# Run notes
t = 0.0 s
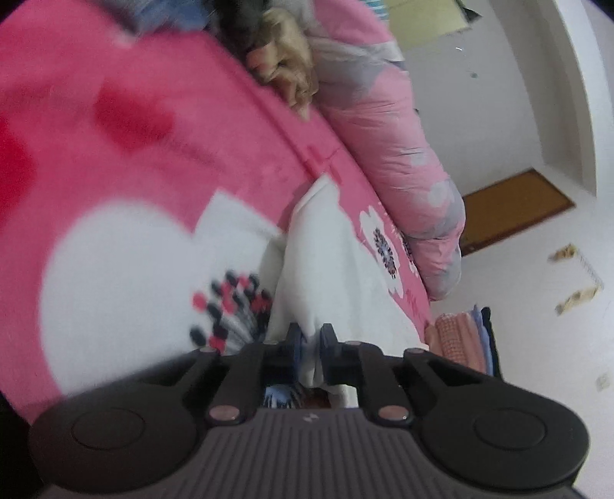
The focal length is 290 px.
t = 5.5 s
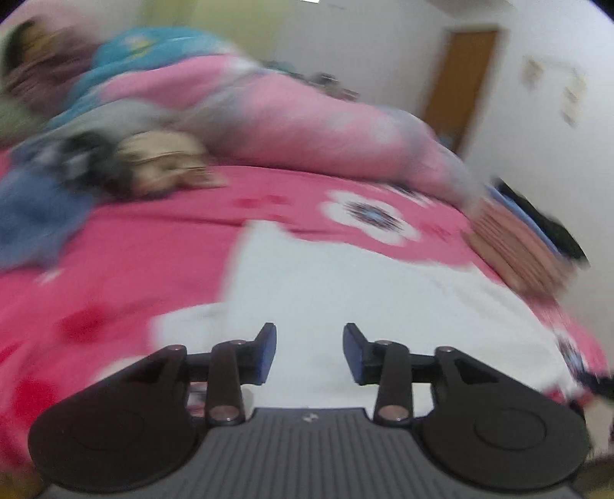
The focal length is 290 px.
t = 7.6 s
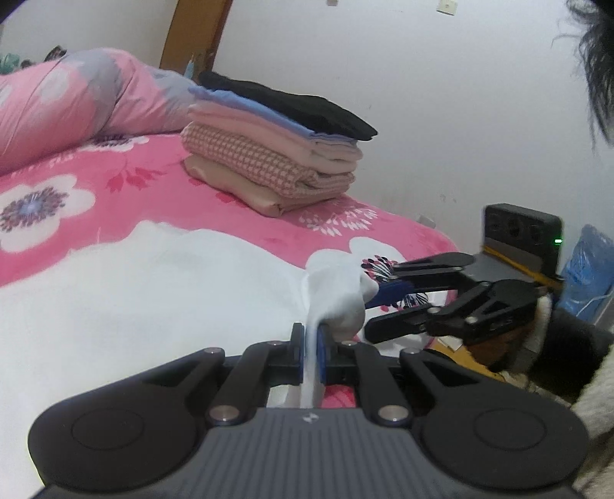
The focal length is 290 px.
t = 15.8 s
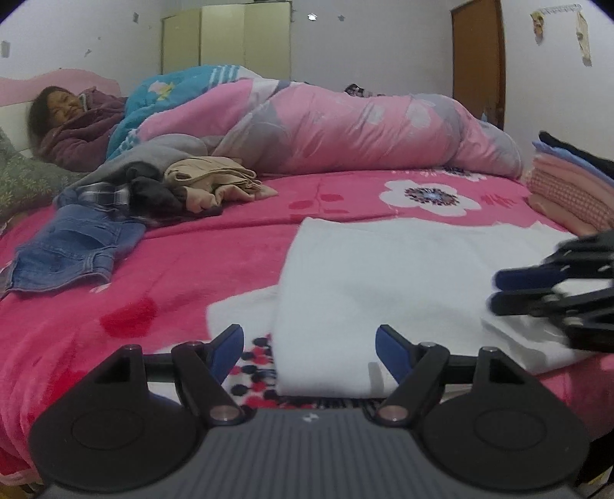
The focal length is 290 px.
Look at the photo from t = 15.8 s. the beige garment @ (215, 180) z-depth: 50.8 centimetres
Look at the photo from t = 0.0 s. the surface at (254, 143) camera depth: 25.0 centimetres
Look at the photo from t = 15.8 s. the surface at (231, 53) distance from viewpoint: 172.5 centimetres
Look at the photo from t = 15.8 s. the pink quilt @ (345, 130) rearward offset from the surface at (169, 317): 46.3 centimetres
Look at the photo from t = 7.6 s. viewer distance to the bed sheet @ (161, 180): 47.3 centimetres
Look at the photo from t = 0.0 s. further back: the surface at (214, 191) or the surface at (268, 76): The surface at (268, 76)
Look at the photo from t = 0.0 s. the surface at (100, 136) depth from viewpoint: 9.2 centimetres
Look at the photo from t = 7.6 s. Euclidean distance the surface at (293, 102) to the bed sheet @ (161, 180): 28.8 centimetres
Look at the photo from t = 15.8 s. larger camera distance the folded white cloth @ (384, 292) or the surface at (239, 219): The surface at (239, 219)
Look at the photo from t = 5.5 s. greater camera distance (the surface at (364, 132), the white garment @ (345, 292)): The surface at (364, 132)
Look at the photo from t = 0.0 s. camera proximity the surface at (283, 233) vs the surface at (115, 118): The surface at (115, 118)
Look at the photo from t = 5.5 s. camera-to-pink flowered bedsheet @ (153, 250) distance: 30.9 centimetres
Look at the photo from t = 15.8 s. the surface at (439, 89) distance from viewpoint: 226.4 centimetres
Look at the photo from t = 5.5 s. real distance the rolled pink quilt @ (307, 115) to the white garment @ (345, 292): 53.4 centimetres
